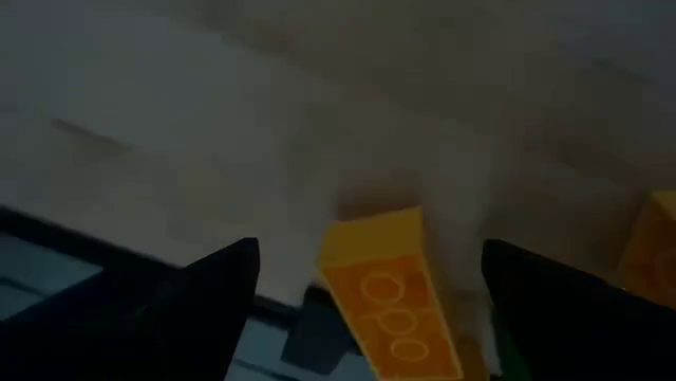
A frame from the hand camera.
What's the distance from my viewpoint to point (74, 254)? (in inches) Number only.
6.4

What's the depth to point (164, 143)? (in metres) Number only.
0.116

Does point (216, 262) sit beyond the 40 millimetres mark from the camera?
Yes.

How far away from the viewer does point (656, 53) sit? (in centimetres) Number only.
7.9

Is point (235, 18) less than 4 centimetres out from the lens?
No.

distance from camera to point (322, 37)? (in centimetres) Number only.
8.8

